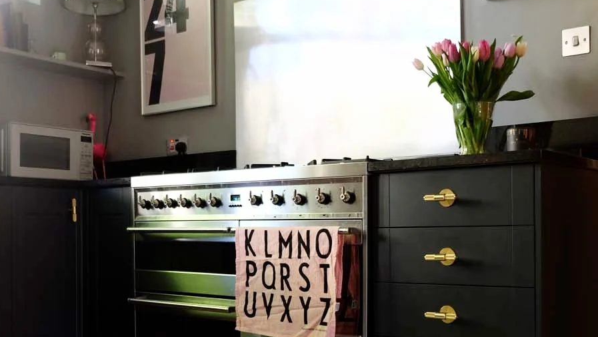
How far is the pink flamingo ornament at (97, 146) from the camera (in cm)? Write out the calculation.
Edges: (92, 113), (103, 178)
True span: about 34.9 cm
Apparent span = sqrt((103 - 92)^2 + (178 - 113)^2) = 66 px
Focal length: about 770 px
Distance from the camera = focal length * true span / apparent span = 770 * 34.9 / 66 = 407.2 cm
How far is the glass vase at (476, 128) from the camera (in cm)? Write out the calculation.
Edges: (473, 101), (473, 155)
True span: about 16.0 cm
Apparent span = 155 - 101 = 54 px
Distance from the camera = focal length * true span / apparent span = 770 * 16.0 / 54 = 228.1 cm
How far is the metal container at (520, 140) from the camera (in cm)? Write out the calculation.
Edges: (505, 139), (536, 139)
True span: about 9.0 cm
Apparent span = 536 - 505 = 31 px
Distance from the camera = focal length * true span / apparent span = 770 * 9.0 / 31 = 223.5 cm
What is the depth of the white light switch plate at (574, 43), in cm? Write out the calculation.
Edges: (575, 27), (575, 56)
True span: about 9.1 cm
Apparent span = 56 - 27 = 29 px
Distance from the camera = focal length * true span / apparent span = 770 * 9.1 / 29 = 241.6 cm
